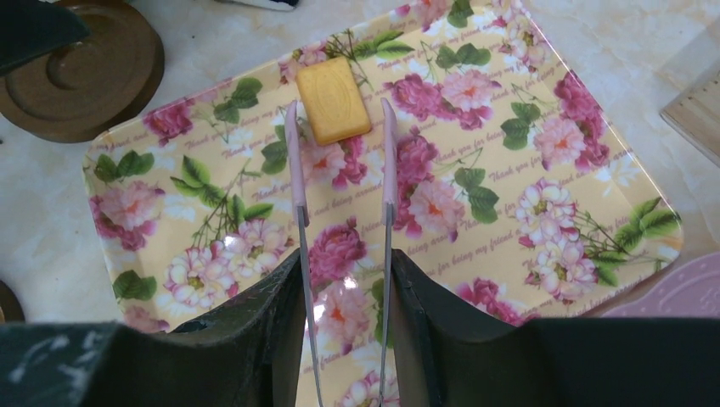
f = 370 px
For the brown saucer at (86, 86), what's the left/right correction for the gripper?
Left by 17.7 centimetres.
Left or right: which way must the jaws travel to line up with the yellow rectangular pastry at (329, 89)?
Left.
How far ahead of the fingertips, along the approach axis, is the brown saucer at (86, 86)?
13.5 centimetres.
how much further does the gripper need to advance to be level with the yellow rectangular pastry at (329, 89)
12.4 centimetres.
